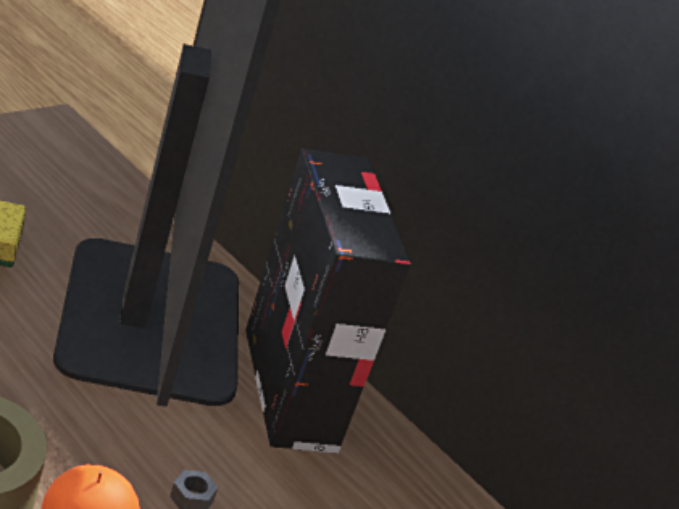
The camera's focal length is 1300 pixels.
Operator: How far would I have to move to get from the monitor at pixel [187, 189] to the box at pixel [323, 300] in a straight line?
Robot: About 146 mm apart.
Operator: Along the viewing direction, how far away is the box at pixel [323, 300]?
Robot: Close to 1064 mm.
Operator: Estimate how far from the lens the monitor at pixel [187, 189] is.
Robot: I'd estimate 1081 mm.
